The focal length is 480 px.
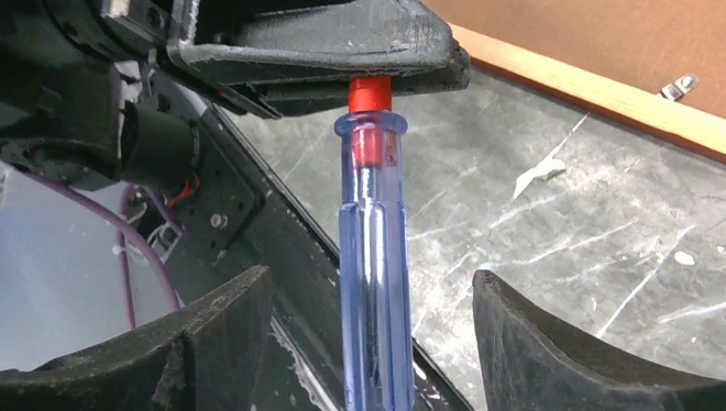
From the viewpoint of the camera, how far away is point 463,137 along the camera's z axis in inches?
11.52

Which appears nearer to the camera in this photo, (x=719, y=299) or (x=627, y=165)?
(x=719, y=299)

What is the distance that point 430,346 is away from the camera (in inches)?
11.08

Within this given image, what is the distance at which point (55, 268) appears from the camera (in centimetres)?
51.8

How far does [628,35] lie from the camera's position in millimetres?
239

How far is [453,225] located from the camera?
0.940 ft

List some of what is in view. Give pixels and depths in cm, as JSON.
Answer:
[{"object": "rail", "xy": [663, 118], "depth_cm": 21.7}]

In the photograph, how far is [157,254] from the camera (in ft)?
1.40

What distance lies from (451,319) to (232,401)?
7.29 inches

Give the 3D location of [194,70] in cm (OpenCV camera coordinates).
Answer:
(-5.4, -4.4, 15.9)

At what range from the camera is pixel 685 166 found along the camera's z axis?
225mm

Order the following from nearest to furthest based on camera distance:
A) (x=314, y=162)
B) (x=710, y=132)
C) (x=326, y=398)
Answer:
(x=710, y=132) < (x=326, y=398) < (x=314, y=162)

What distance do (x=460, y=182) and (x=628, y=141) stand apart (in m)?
0.09

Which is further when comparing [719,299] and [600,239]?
[600,239]

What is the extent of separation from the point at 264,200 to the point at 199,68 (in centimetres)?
21.9

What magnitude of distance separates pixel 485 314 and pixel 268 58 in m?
0.10

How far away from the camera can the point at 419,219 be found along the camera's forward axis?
0.984ft

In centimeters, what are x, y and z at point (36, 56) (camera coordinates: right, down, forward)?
(-14.2, -6.5, 21.6)
